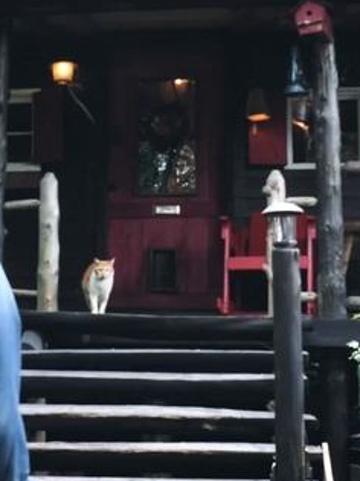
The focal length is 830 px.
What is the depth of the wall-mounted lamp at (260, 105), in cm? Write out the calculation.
Opposite edges: (259, 87), (259, 123)
Real size ≈ 34.6 cm
Size in the image = 123 − 87 = 36 px
Depth = focal length × real size ÷ size in the image = 830 × 34.6 ÷ 36 = 797.7 cm
